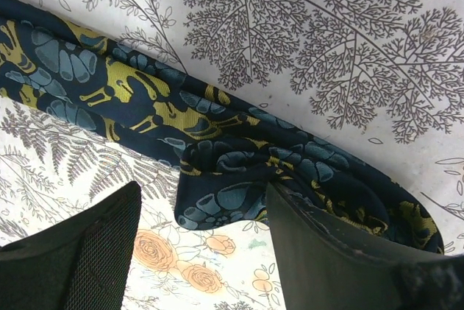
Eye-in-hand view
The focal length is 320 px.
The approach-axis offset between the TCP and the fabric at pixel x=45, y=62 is 2.1 inches.
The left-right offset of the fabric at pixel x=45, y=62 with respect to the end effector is 3.2 inches to the left.
